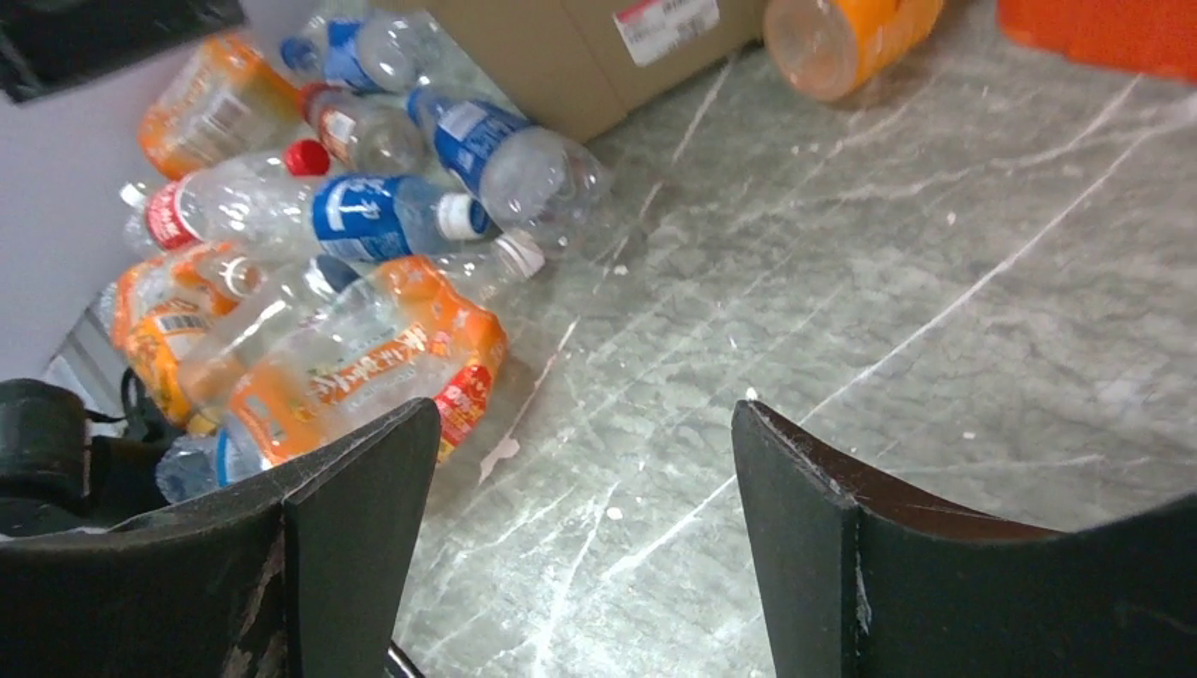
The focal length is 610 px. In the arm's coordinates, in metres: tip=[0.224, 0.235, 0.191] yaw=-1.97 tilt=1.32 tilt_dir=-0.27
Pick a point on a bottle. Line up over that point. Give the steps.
Bottle: at (367, 133)
Going straight down, the gripper lands at: (753, 511)
Offset right in the picture ≈ -0.242 m
Offset up in the picture ≈ 0.271 m
Picture right, in the arm's axes = (cos(yaw), sin(yaw)) = (cos(-1.97), sin(-1.97)) = (-0.389, -0.921)
Picture up, in the arm's axes = (-sin(yaw), cos(yaw)) = (0.921, -0.389)
Move = offset right × picture right + offset up × picture up = -0.242 × (-0.389, -0.921) + 0.271 × (0.921, -0.389) = (0.344, 0.117) m
New position = tip + move = (0.224, 0.235) + (0.344, 0.117) = (0.568, 0.352) m
Distance to move = √(0.344² + 0.117²) = 0.363 m
Lined up already (within 0.02 m)? 0.363 ≥ 0.02, so no
